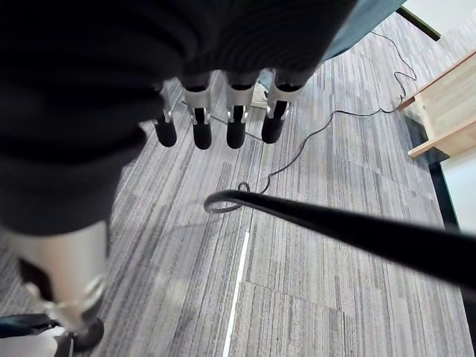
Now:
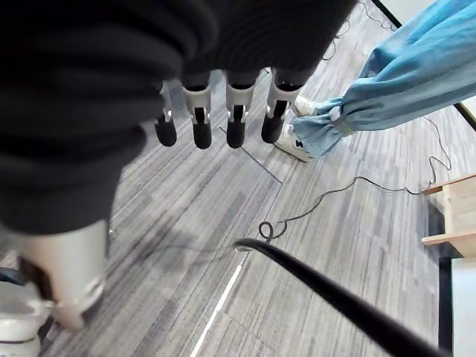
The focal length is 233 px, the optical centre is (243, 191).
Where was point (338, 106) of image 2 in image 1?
moved
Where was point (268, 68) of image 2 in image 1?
on the gripper
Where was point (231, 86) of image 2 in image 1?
on the gripper
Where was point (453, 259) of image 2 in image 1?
on the gripper
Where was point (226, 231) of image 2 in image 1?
hidden
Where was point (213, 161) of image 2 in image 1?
hidden
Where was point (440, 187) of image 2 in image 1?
on the gripper
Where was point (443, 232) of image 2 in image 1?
on the gripper
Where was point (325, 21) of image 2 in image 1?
on the gripper
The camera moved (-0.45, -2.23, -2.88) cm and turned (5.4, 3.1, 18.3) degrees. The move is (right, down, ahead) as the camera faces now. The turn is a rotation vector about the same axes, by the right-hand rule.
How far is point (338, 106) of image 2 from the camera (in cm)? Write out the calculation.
Match in image 1: it moved, so can't triangulate
Depth by eye ≈ 6.4 cm
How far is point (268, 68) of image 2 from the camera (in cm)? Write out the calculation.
Match in image 1: it moves with the camera, so can't triangulate
Depth by eye ≈ 8.3 cm
